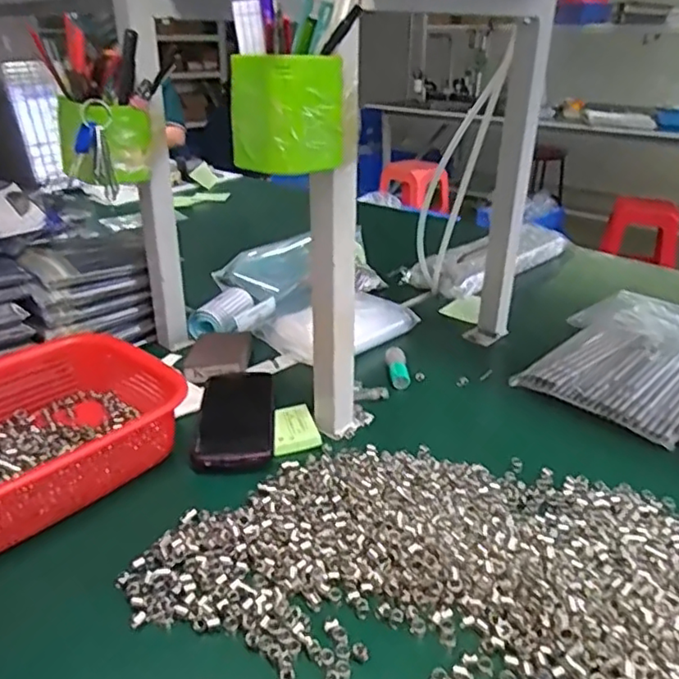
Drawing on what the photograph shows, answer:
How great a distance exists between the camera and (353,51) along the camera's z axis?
1.595ft

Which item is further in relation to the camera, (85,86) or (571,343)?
(571,343)

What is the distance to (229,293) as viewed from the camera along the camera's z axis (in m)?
0.909

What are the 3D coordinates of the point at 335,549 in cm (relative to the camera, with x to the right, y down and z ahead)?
(-0.3, 16.5, 48.2)

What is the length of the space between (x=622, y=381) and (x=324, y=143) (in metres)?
0.465

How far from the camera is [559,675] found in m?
0.395

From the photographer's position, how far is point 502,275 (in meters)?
0.832

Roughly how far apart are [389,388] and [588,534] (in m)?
0.287

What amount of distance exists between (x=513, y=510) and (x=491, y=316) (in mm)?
376

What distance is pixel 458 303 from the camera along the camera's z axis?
98.7cm

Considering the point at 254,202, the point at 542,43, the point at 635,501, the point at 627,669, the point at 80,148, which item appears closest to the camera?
the point at 627,669

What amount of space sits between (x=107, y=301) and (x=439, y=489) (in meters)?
0.491

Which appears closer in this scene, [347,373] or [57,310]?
[347,373]

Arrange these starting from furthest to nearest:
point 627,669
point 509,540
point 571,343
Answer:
point 571,343 → point 509,540 → point 627,669

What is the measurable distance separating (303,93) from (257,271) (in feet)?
1.903

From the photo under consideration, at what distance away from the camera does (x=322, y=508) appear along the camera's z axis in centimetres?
51.9

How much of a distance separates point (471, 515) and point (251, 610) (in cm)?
19.7

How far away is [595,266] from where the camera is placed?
3.919ft

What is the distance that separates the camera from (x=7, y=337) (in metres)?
0.717

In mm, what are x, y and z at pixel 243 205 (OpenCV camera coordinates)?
(-278, -387, 1768)

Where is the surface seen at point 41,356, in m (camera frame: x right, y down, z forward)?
(-0.321, 0.018, 0.660)

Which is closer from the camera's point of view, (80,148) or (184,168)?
(80,148)

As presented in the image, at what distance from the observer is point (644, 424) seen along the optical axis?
0.658 meters
